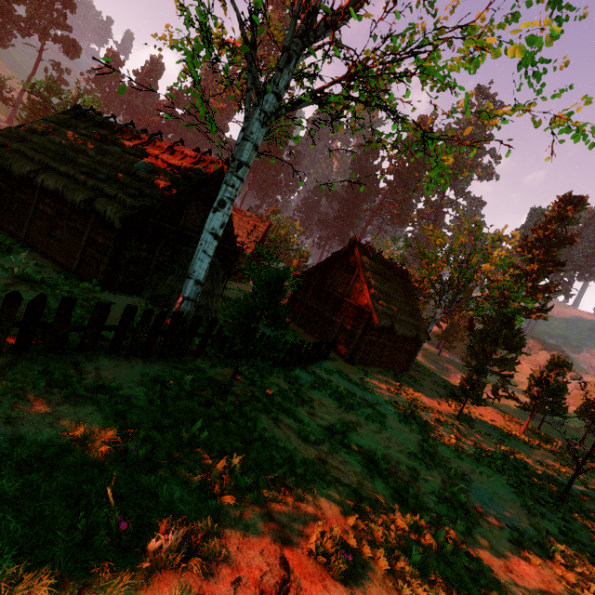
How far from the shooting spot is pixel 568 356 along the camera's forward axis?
221ft

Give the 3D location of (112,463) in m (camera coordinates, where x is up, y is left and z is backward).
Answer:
(-2.34, 2.62, -4.20)

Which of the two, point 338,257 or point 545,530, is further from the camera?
point 338,257

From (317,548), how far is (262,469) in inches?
68.2

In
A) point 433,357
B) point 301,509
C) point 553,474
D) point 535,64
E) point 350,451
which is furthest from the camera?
point 433,357

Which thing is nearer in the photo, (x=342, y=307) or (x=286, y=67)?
(x=286, y=67)

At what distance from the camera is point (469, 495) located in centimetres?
979

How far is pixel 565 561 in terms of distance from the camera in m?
7.90

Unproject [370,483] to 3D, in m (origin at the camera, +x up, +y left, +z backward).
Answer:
(-4.91, -1.92, -7.83)

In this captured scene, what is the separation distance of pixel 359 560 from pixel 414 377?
21073 mm

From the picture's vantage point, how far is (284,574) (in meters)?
3.86

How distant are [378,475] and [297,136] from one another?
1306 cm

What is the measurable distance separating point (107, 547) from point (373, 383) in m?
16.0

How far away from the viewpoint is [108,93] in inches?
2488

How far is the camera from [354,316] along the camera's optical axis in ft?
66.8

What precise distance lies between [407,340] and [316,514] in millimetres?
19947

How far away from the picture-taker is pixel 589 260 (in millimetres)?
73562

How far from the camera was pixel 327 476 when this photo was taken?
666 centimetres

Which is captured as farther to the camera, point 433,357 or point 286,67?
point 433,357

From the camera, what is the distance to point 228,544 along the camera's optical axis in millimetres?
3873

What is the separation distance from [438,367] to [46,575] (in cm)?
4821

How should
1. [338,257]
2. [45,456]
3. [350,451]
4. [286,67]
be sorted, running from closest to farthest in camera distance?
1. [45,456]
2. [286,67]
3. [350,451]
4. [338,257]

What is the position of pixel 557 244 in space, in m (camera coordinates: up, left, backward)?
(5.67, -27.57, -31.56)
